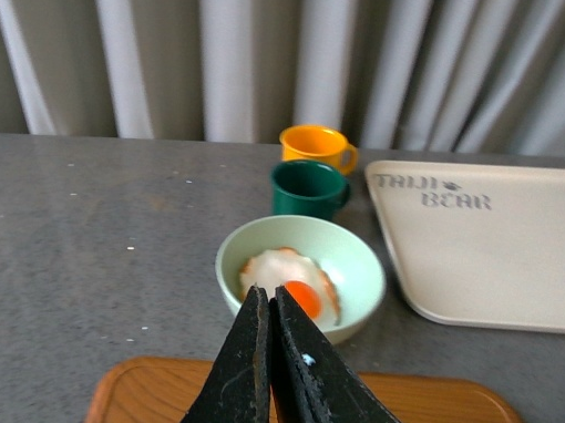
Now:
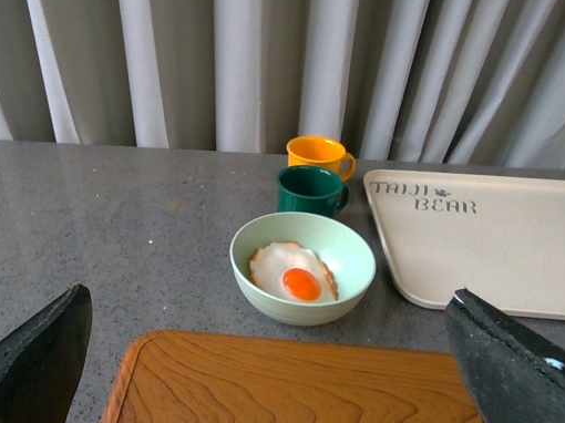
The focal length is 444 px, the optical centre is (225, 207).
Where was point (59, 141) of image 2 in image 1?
[32, 131]
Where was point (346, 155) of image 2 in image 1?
[347, 147]
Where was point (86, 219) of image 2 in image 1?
[60, 223]
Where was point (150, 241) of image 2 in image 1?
[130, 248]
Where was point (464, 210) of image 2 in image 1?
[477, 206]
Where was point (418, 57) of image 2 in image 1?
[425, 35]
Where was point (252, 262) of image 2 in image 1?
[242, 275]
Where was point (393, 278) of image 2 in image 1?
[402, 288]
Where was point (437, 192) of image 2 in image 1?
[446, 185]
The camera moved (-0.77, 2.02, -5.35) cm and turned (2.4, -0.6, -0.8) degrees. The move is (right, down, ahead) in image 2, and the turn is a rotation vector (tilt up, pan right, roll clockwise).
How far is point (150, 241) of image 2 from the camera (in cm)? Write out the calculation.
Same point in image 1: (130, 248)
Lens distortion: small
With the camera's turn undone = (130, 248) rotated by (-2.4, 0.6, 0.8) degrees = (134, 265)
Disparity in y = 265 - 241 = 24 px
Pixels from centre = 265 - 207 = 58 px
Depth = (focal length * move down - pixels from centre * move ahead) / disparity = (444 * 2.02 - 58 * (-5.35)) / 24 = (896.88 - (-310.3)) / 24 = 1207.18 / 24 = 50.3 cm
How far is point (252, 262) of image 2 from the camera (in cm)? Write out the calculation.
Same point in image 1: (242, 275)
Lens distortion: small
With the camera's turn undone = (242, 275) rotated by (-2.4, 0.6, 0.8) degrees = (246, 294)
Disparity in y = 294 - 262 = 32 px
Pixels from centre = 294 - 207 = 87 px
Depth = (focal length * move down - pixels from centre * move ahead) / disparity = (444 * 2.02 - 87 * (-5.35)) / 32 = (896.88 - (-465.45)) / 32 = 1362.33 / 32 = 42.6 cm
